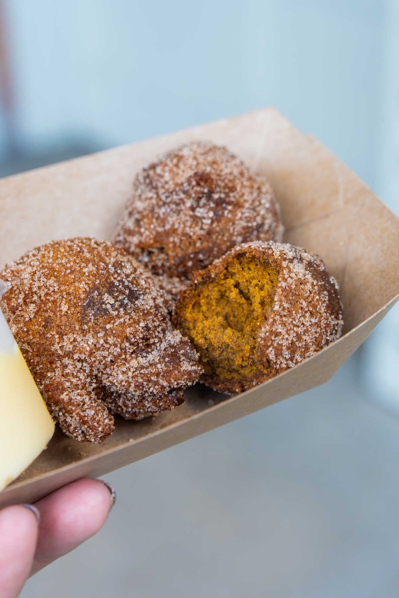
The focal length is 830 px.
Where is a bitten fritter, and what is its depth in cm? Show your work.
Pixel: (259, 314)
Edge pixels: (194, 345), (333, 278)
Span in pixels = √((333 - 194)² + (345 - 278)²) = 154 px
True span ≈ 4.0 cm
Distance = focal length · true span / span in pixels = 830 · 4.0 / 154 = 21.6 cm
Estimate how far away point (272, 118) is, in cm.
28.1
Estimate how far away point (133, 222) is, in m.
0.247
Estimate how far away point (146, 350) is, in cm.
21.2
